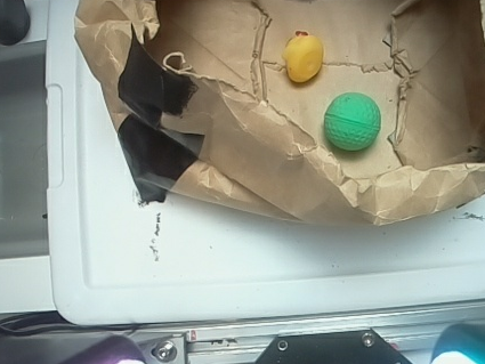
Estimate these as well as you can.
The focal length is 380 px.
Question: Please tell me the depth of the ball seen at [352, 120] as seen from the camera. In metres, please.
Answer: 0.262 m

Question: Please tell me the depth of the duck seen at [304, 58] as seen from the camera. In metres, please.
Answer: 0.275 m

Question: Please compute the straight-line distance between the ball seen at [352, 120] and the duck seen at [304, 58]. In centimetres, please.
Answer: 6.1 cm

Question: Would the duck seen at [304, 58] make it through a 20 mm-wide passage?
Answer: No

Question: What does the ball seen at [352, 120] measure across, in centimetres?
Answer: 3.9 cm

